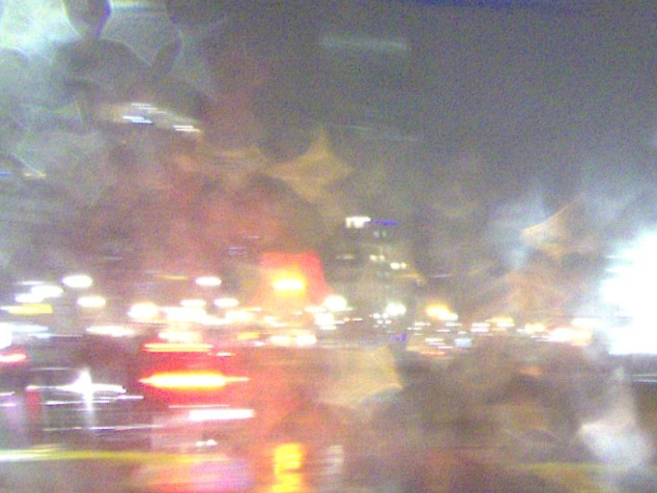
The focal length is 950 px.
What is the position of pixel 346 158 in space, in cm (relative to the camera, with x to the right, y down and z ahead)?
(11, -46, 532)

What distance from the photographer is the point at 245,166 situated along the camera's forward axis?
66528 millimetres

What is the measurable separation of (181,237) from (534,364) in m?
40.5

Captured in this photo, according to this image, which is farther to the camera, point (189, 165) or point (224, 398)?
point (189, 165)

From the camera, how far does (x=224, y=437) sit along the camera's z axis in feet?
44.1

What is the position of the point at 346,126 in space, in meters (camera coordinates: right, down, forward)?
(0.11, -0.63, 5.40)

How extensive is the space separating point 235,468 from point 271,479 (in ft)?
2.71

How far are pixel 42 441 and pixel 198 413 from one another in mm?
1951

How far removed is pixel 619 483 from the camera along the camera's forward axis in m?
9.09

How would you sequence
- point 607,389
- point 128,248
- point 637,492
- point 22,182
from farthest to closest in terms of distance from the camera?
1. point 128,248
2. point 22,182
3. point 607,389
4. point 637,492

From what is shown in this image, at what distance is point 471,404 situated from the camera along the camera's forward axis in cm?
1757

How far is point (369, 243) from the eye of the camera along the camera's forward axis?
5.35 m

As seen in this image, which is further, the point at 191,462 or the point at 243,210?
the point at 243,210

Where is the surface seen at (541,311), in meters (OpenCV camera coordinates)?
(3.97, 1.14, 17.39)

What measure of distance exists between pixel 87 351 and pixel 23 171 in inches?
267

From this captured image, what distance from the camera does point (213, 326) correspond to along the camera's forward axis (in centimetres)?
3210

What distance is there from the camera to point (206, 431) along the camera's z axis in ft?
47.8

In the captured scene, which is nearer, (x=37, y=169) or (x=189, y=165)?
(x=37, y=169)

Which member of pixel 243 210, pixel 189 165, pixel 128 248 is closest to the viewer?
pixel 128 248

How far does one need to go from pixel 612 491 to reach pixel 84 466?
5453 mm

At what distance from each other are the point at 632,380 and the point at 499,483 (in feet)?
30.3

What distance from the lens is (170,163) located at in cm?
5739

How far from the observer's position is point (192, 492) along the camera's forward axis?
8.36 metres
